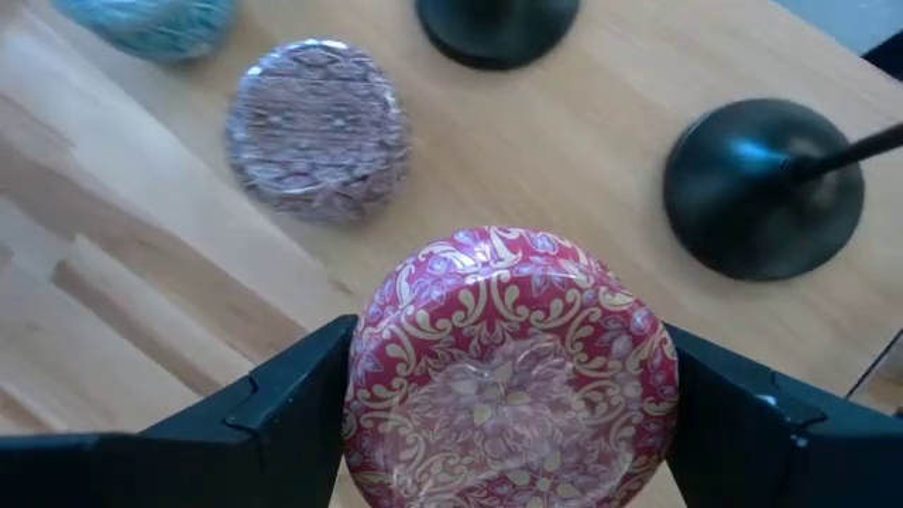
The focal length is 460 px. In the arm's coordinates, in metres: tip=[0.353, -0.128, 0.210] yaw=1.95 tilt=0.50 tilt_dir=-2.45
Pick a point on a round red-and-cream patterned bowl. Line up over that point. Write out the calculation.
Round red-and-cream patterned bowl: at (511, 359)
Going straight down, the gripper lands at: (504, 332)
Error right in the image ≈ 0.003 m
Error up in the image ≈ -0.003 m
Image right, in the arm's axes = (cos(yaw), sin(yaw)) = (cos(1.95), sin(1.95)) = (-0.370, 0.929)
Image up, in the arm's axes = (-sin(yaw), cos(yaw)) = (-0.929, -0.370)
Move = error right × image right + error up × image up = 0.003 × (-0.370, 0.929) + (-0.003) × (-0.929, -0.370) = (0.002, 0.004) m
New position = tip + move = (0.353, -0.128) + (0.002, 0.004) = (0.355, -0.124) m
Distance to move = √(0.002² + 0.004²) = 0.004 m
Lined up already (within 0.02 m)? 0.004 < 0.02, so yes
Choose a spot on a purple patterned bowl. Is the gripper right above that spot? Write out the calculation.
Purple patterned bowl: at (318, 127)
Going straight down, the gripper lands at: (504, 332)
Error right in the image ≈ -0.062 m
Error up in the image ≈ 0.064 m
Image right, in the arm's axes = (cos(yaw), sin(yaw)) = (cos(1.95), sin(1.95)) = (-0.370, 0.929)
Image up, in the arm's axes = (-sin(yaw), cos(yaw)) = (-0.929, -0.370)
Move = error right × image right + error up × image up = -0.062 × (-0.370, 0.929) + 0.064 × (-0.929, -0.370) = (-0.037, -0.081) m
New position = tip + move = (0.353, -0.128) + (-0.037, -0.081) = (0.316, -0.209) m
Distance to move = √((-0.037)² + (-0.081)²) = 0.089 m
Lined up (within 0.02 m)? 0.089 ≥ 0.02, so no
